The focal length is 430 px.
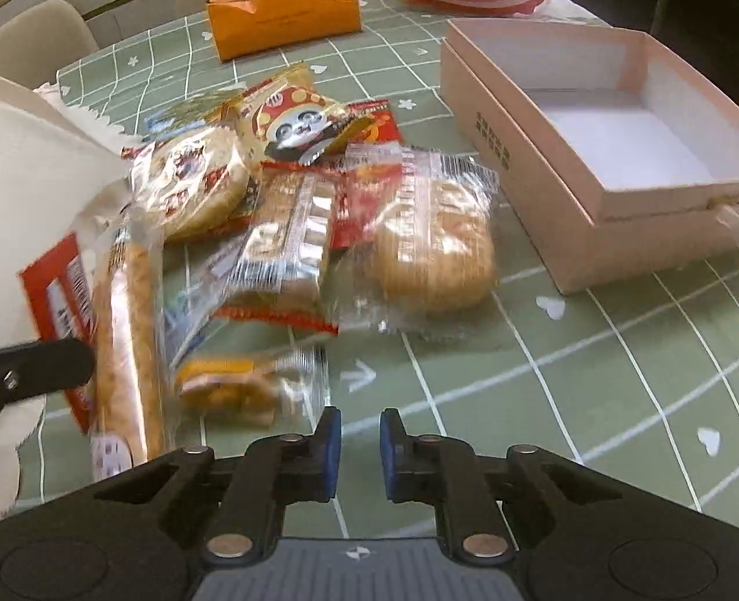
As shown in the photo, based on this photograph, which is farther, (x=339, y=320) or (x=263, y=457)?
(x=339, y=320)

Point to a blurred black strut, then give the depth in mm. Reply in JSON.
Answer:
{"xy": [4, 376], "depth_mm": 95}

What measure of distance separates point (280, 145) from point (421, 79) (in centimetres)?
16.3

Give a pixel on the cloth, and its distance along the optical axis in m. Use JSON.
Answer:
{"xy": [585, 388], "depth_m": 0.178}

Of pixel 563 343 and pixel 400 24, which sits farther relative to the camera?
pixel 400 24

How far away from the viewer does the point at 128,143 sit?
0.315 metres

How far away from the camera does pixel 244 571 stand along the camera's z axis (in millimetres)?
48

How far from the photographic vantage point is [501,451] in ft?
0.548

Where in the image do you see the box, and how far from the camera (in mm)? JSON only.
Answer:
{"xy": [504, 155], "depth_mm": 233}

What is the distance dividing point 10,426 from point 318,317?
0.631 feet

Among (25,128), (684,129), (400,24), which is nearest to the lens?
(25,128)

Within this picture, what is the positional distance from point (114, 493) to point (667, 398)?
219 mm

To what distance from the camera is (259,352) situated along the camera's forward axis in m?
0.202

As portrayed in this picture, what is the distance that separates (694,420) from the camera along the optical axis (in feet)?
0.532

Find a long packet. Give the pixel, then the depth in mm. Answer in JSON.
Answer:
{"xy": [129, 329], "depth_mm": 163}

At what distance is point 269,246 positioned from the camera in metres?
0.194

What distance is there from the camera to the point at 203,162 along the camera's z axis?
23.9cm

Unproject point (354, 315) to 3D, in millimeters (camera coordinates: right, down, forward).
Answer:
(-7, 7, 206)

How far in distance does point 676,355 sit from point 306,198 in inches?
8.07

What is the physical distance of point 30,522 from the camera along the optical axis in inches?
1.85

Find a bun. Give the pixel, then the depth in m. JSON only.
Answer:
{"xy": [434, 248], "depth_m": 0.187}

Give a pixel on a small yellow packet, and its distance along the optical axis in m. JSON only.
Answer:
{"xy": [248, 381], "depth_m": 0.174}

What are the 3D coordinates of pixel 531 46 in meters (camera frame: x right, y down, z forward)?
(0.130, -0.203, 0.286)
